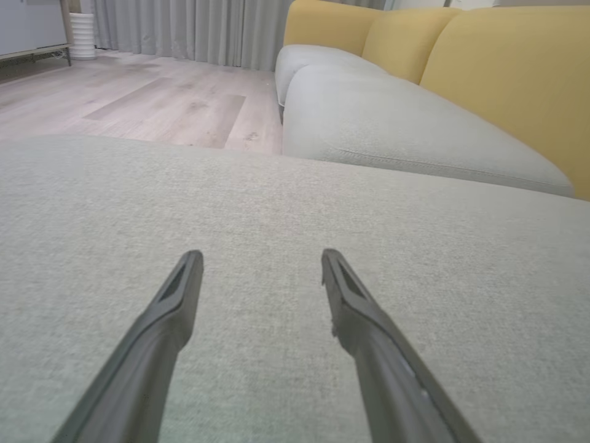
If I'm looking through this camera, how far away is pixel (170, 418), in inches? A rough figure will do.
4 inches.
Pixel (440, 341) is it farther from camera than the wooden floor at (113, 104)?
No.
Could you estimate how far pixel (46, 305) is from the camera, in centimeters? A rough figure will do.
14 centimeters.
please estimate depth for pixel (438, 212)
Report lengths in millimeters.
295 millimeters.
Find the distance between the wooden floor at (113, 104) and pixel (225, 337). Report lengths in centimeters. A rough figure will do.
189 centimeters.
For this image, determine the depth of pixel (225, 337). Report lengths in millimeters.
149 millimeters.
